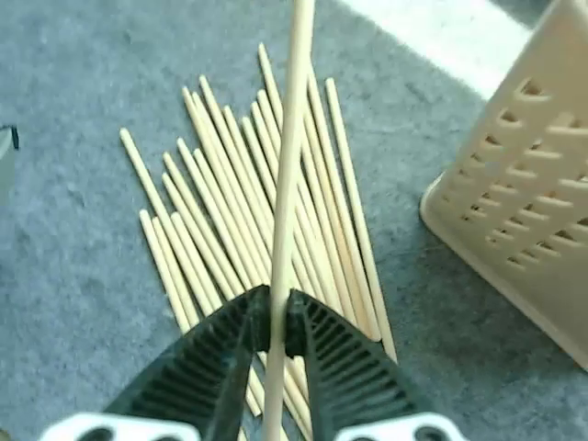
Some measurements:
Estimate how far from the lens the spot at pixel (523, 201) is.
169 mm.
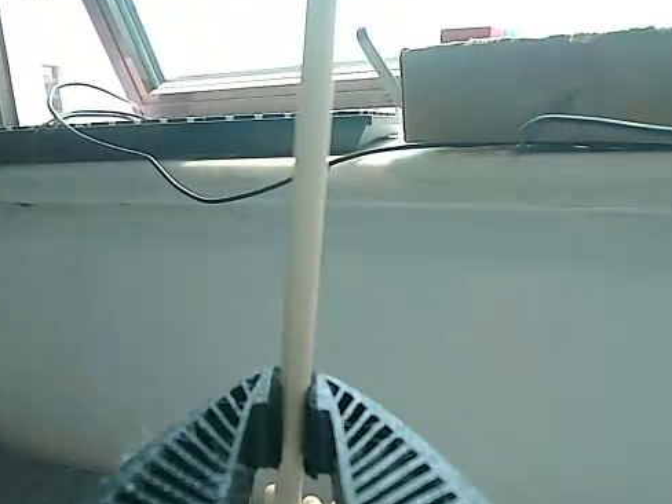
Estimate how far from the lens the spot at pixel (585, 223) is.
336 mm.
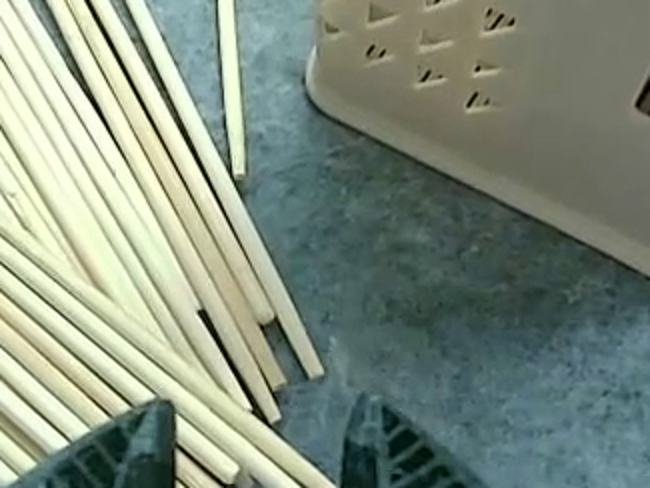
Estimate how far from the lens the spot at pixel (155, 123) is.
277 mm.
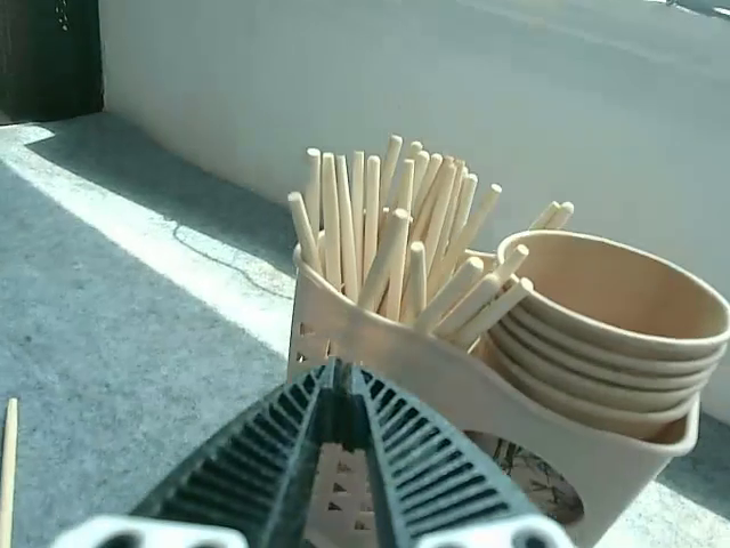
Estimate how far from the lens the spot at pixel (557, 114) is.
400 mm.
